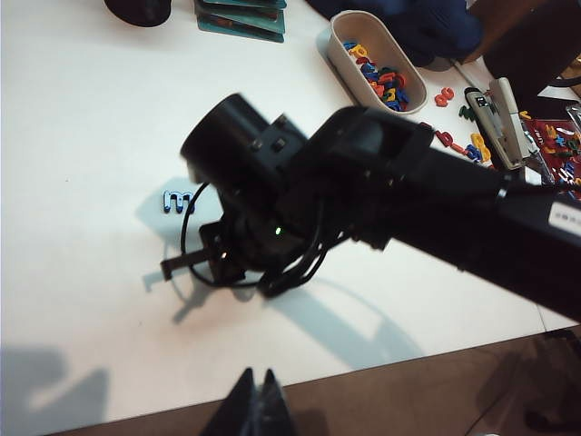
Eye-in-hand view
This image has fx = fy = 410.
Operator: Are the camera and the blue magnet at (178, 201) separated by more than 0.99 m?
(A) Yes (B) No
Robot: B
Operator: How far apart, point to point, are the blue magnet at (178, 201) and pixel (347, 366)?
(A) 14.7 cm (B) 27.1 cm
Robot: B
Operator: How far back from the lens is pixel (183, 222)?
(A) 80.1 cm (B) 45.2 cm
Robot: B
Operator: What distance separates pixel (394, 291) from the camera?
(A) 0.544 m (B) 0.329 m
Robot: A
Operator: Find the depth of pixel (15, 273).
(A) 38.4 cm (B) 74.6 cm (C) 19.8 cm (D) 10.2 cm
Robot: A
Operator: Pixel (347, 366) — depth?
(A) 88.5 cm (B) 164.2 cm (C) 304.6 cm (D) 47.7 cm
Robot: D
